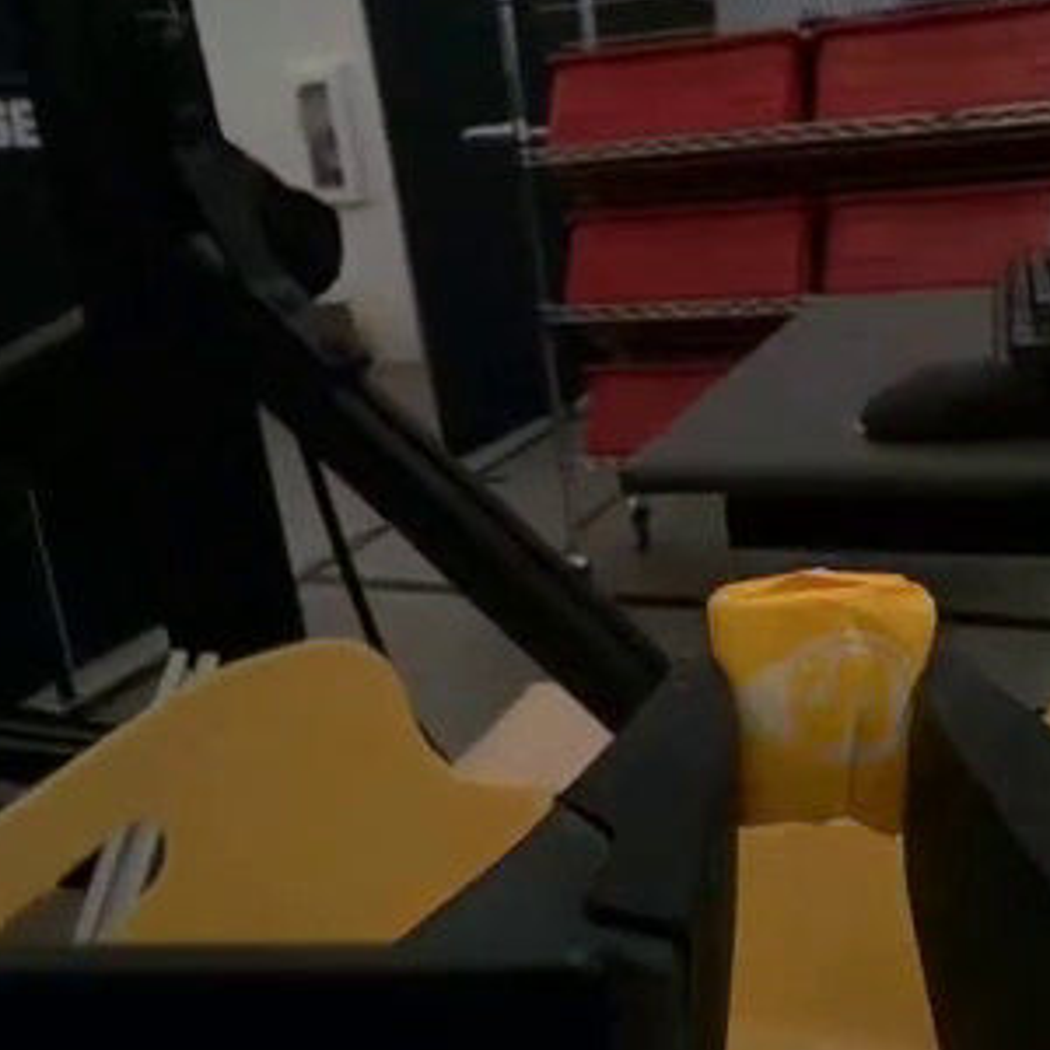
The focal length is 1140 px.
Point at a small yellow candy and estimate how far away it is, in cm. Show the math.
Location: (824, 631)
Edge pixels: (809, 820), (823, 572)
Size in the image = √((823 - 809)² + (820 - 572)²) = 248 px
Real size ≈ 2.2 cm
Distance = focal length × real size / size in the image = 1140 × 2.2 / 248 = 10.1 cm
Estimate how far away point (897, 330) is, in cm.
92.8
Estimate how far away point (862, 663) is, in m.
0.098
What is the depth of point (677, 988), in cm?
6.0
